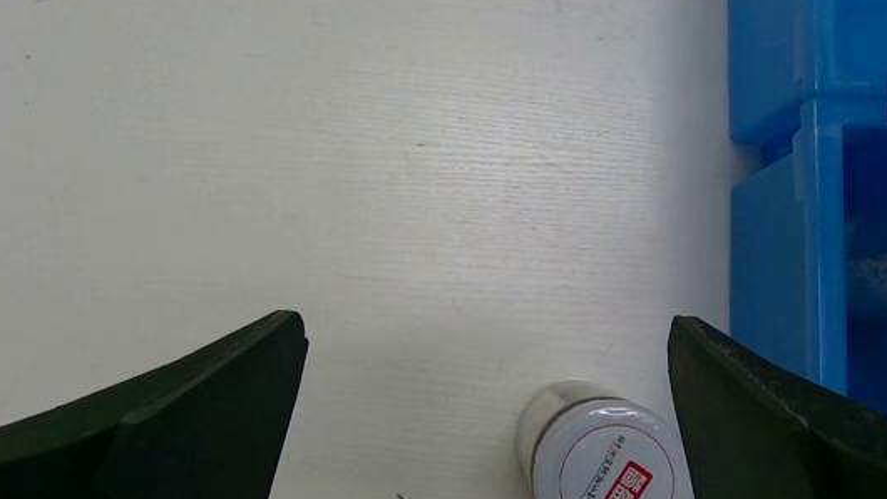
> what's the forward distance to the jar seen at (603, 459) from the fingertips along the gripper's axis
Measure in m.
About 0.017 m.
> Is the jar seen at (603, 459) found on the right side of the jaws from the camera's view? Yes or no?
Yes.
